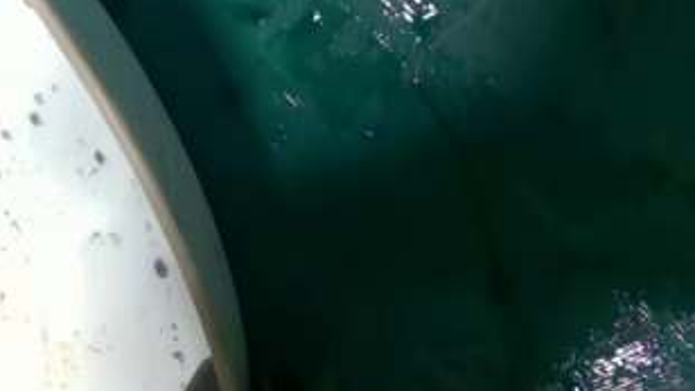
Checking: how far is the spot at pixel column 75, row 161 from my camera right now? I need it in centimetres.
8.5 cm
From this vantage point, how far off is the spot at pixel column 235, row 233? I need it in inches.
3.6 in
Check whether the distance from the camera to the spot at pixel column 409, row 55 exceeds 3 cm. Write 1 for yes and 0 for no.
1
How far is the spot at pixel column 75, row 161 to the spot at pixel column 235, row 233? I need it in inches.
0.8 in
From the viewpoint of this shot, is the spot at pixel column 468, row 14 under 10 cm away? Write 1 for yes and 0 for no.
1
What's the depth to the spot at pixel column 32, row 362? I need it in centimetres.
10.2 cm
